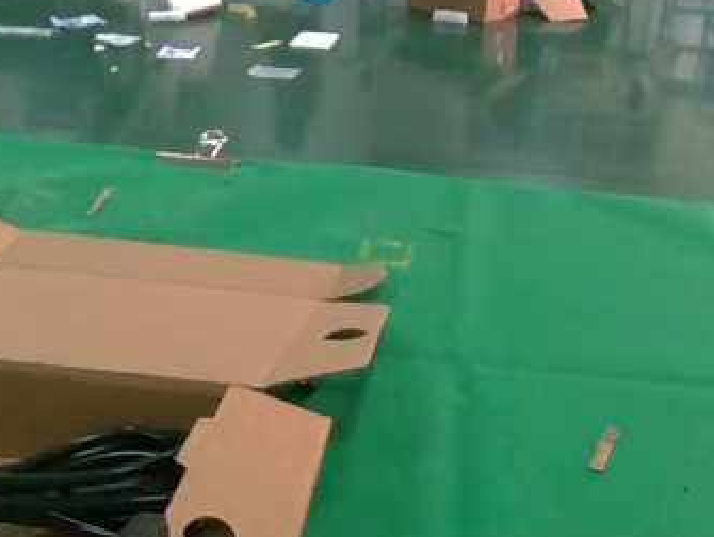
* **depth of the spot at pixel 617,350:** 20.8 in
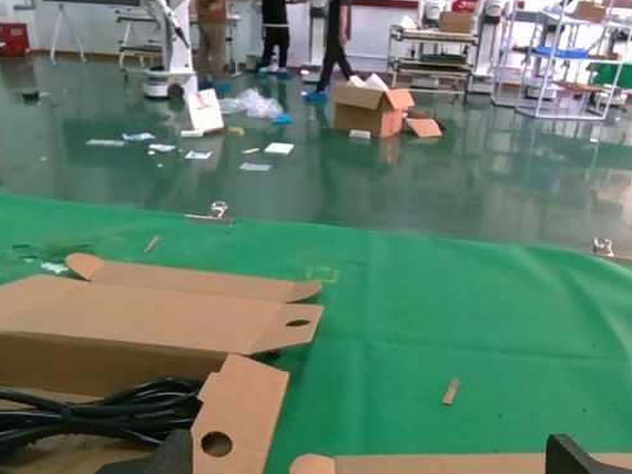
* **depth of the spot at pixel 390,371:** 18.3 in
